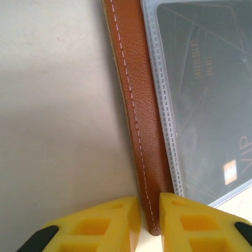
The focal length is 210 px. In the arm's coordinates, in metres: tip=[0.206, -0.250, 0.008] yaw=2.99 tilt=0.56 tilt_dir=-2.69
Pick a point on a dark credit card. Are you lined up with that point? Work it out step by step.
Dark credit card: at (208, 89)
Spot straight below the gripper: (145, 202)
Offset right in the picture ≈ 0.024 m
Offset up in the picture ≈ 0.050 m
Picture right, in the arm's axes = (cos(yaw), sin(yaw)) = (cos(2.99), sin(2.99)) = (-0.989, 0.151)
Picture up, in the arm's axes = (-sin(yaw), cos(yaw)) = (-0.151, -0.989)
Move = offset right × picture right + offset up × picture up = 0.024 × (-0.989, 0.151) + 0.050 × (-0.151, -0.989) = (-0.031, -0.046) m
Goal = tip + move = (0.206, -0.250) + (-0.031, -0.046) = (0.175, -0.296) m
Distance to move = √((-0.031)² + (-0.046)²) = 0.055 m
Lined up (within 0.02 m)? 0.055 ≥ 0.02, so no
